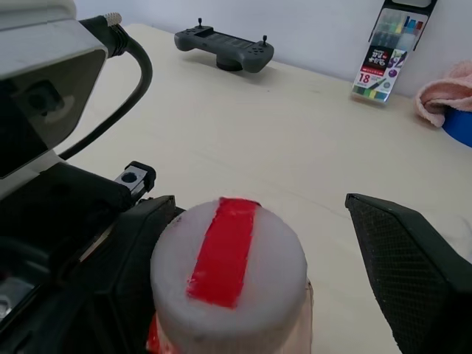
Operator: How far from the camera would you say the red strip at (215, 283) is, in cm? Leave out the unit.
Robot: 6.4
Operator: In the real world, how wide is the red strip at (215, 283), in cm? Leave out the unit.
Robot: 1.2
